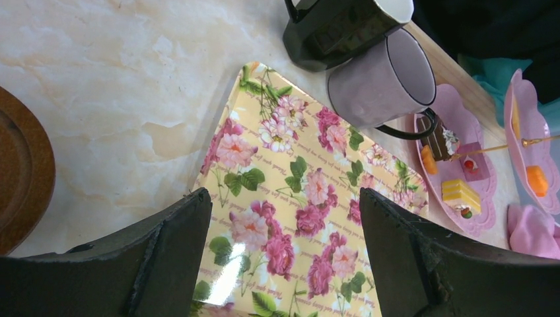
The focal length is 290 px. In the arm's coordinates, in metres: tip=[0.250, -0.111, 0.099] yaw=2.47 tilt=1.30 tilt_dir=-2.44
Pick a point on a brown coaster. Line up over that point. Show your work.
Brown coaster: pixel (26, 150)
Going straight down, the gripper lands at: (218, 218)
Gap right in the picture ≈ -0.115 m
Gap up in the picture ≈ 0.020 m
Picture right, in the arm's axes = (cos(yaw), sin(yaw)) = (cos(2.47), sin(2.47)) = (-0.783, 0.622)
Picture up, in the arm's axes = (-sin(yaw), cos(yaw)) = (-0.622, -0.783)
Move = gap right × picture right + gap up × picture up = -0.115 × (-0.783, 0.622) + 0.020 × (-0.622, -0.783) = (0.078, -0.087) m
Target = tip + move = (0.250, -0.111) + (0.078, -0.087) = (0.328, -0.198) m
Distance to move = √(0.078² + (-0.087)²) = 0.117 m
Lined up already (within 0.02 m)? 0.117 ≥ 0.02, so no
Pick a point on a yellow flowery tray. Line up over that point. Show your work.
Yellow flowery tray: pixel (290, 161)
Going straight down, the gripper lands at: (218, 218)
Gap right in the picture ≈ 0.068 m
Gap up in the picture ≈ 0.061 m
Picture right, in the arm's axes = (cos(yaw), sin(yaw)) = (cos(2.47), sin(2.47)) = (-0.783, 0.622)
Picture up, in the arm's axes = (-sin(yaw), cos(yaw)) = (-0.622, -0.783)
Move = gap right × picture right + gap up × picture up = 0.068 × (-0.783, 0.622) + 0.061 × (-0.622, -0.783) = (-0.091, -0.005) m
Target = tip + move = (0.250, -0.111) + (-0.091, -0.005) = (0.159, -0.116) m
Distance to move = √((-0.091)² + (-0.005)²) = 0.091 m
Lined up already (within 0.02 m)? 0.091 ≥ 0.02, so no
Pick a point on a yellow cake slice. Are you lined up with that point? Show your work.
Yellow cake slice: pixel (459, 196)
Going straight down, the gripper lands at: (218, 218)
Gap right in the picture ≈ 0.353 m
Gap up in the picture ≈ 0.061 m
Picture right, in the arm's axes = (cos(yaw), sin(yaw)) = (cos(2.47), sin(2.47)) = (-0.783, 0.622)
Picture up, in the arm's axes = (-sin(yaw), cos(yaw)) = (-0.622, -0.783)
Move = gap right × picture right + gap up × picture up = 0.353 × (-0.783, 0.622) + 0.061 × (-0.622, -0.783) = (-0.314, 0.172) m
Target = tip + move = (0.250, -0.111) + (-0.314, 0.172) = (-0.064, 0.061) m
Distance to move = √((-0.314)² + 0.172²) = 0.358 m
Lined up (within 0.02 m)? 0.358 ≥ 0.02, so no
